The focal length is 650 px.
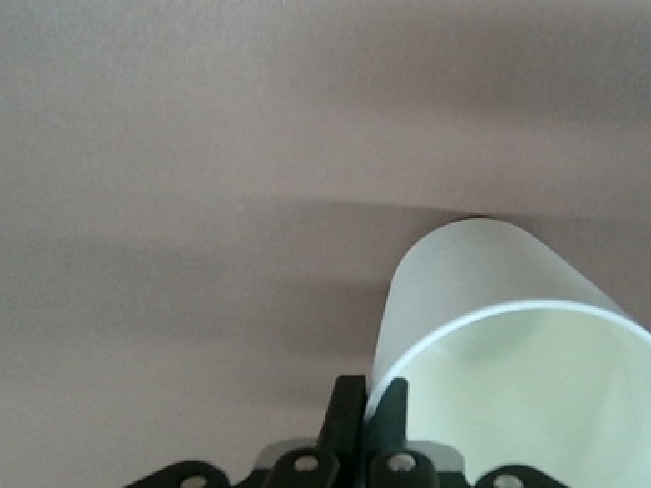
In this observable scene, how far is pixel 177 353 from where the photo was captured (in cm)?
23.8

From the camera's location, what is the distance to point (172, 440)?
0.821ft

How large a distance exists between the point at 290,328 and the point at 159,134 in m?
0.078

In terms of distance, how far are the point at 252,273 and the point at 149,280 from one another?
0.115 feet

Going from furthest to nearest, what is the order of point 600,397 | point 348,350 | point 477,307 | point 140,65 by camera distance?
point 348,350 → point 140,65 → point 600,397 → point 477,307

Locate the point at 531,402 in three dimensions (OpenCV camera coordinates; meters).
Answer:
(0.066, 0.050, 0.202)

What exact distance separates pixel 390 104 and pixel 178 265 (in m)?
0.090

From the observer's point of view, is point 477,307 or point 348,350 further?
point 348,350

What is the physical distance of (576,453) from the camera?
17.6 cm

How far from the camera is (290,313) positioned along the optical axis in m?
0.228

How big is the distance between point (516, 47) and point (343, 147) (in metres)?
0.063

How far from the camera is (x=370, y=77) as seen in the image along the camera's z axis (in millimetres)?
198

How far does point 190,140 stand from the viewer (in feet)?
0.690

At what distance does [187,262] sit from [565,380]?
129 millimetres

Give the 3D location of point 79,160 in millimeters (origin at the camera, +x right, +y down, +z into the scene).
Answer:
(-78, -27, 216)

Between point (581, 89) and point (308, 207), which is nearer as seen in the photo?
point (581, 89)

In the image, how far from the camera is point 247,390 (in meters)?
0.240

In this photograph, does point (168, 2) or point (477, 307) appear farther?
point (168, 2)

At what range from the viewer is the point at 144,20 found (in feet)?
0.653

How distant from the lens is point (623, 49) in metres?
0.186

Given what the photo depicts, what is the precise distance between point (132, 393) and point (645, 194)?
19.1cm

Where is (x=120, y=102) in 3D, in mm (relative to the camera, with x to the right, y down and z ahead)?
(-64, -45, 208)

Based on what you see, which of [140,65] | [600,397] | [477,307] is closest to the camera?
[477,307]
